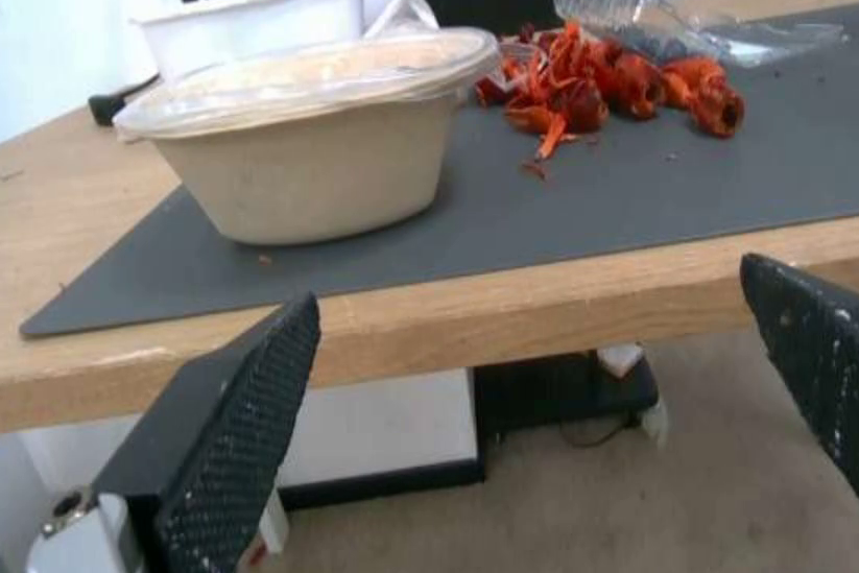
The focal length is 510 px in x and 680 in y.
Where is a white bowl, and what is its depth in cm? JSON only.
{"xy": [238, 25], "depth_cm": 42.5}
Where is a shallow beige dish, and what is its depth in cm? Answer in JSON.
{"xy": [318, 143], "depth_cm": 23.9}
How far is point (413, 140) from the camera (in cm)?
25.7
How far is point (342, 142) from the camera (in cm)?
24.1
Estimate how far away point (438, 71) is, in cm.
24.0
